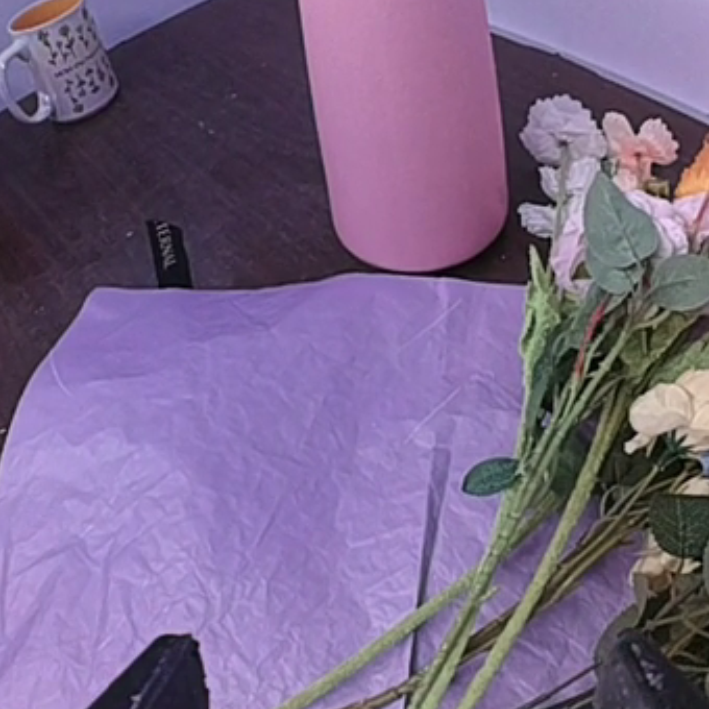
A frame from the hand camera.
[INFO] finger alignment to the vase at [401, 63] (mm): right 5 / up 54
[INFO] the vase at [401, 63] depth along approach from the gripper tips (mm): 310
